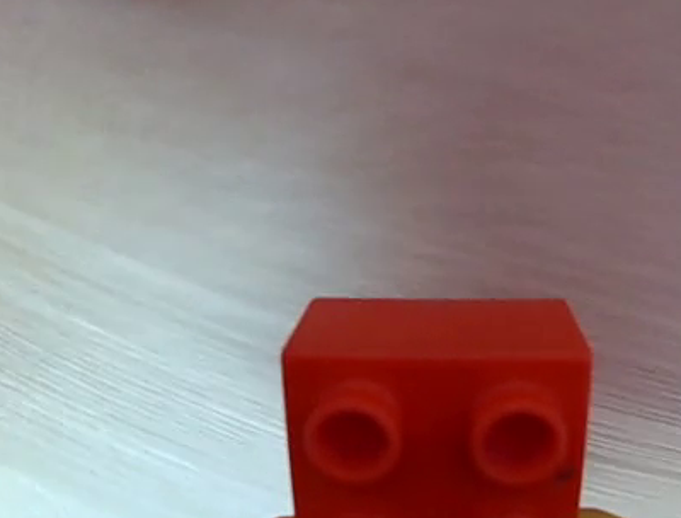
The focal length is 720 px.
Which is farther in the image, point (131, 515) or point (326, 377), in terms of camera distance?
point (131, 515)

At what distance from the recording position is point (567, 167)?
11.6 cm

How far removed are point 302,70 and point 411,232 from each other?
0.109ft

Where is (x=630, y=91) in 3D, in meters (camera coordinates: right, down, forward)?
(0.049, -0.028, 0.112)

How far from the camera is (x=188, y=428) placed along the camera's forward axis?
13.5cm

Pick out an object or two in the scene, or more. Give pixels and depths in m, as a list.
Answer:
- red lego (438, 443): 0.069 m

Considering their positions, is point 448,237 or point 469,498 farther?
point 448,237

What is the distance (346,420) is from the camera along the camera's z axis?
0.070m

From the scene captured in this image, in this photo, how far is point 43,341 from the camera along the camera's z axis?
5.36 inches

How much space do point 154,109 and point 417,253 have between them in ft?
0.175

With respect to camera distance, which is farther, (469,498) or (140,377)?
(140,377)

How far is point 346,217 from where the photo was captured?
0.123 m

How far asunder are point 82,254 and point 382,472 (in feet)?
0.281

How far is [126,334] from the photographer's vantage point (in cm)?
13.3

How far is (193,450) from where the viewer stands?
5.32 inches

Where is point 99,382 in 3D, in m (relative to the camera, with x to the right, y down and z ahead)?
(-0.048, 0.025, 0.136)

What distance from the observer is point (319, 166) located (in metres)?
0.122

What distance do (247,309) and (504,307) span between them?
0.058 meters
